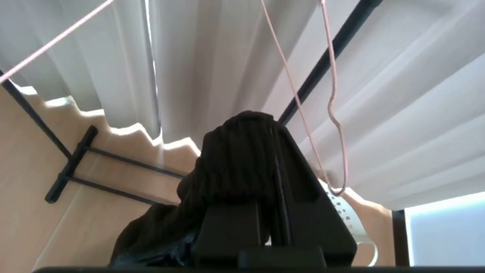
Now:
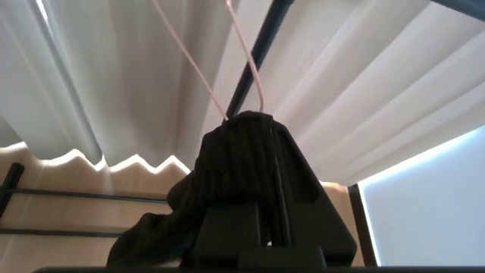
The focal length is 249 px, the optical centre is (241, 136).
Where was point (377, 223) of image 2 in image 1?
[419, 256]
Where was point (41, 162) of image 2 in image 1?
[110, 129]
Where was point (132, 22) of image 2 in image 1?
[216, 14]
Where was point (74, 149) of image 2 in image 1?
[138, 123]
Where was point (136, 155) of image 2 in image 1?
[189, 138]
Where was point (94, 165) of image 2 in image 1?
[152, 140]
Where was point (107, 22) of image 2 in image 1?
[194, 12]
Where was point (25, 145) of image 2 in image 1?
[102, 113]
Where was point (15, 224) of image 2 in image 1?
[84, 176]
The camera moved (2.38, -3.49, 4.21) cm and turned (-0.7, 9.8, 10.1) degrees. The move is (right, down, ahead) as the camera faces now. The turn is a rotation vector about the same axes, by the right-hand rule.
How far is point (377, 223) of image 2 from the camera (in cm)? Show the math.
Same point in image 1: (419, 256)
Lens distortion: small
With the camera's turn undone = (419, 256) rotated by (0.7, -9.8, -10.1) degrees = (376, 214)
Parallax in y = 214 − 223 = -9 px, too small to triangulate
Depth by eye ≈ 136.5 cm
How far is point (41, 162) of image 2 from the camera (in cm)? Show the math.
Same point in image 1: (110, 129)
Lens distortion: small
With the camera's turn undone = (110, 129) rotated by (0.7, -9.8, -10.1) degrees = (50, 155)
Parallax in x = 50 − 41 = 9 px, too small to triangulate
Depth by eye ≈ 116.6 cm
